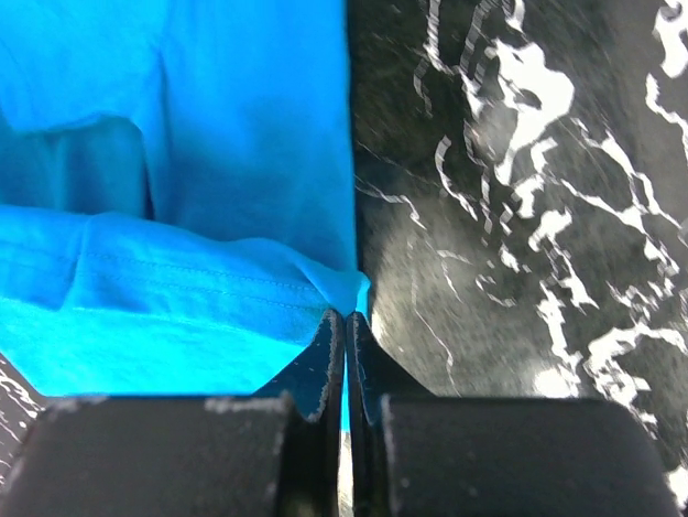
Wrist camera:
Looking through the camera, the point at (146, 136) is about 21 centimetres away.
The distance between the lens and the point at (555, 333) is 23 centimetres.
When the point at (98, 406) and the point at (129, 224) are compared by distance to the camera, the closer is the point at (98, 406).
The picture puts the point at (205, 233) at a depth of 22 centimetres.
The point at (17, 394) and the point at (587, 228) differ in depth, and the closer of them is the point at (587, 228).
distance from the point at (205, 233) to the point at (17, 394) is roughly 25 centimetres
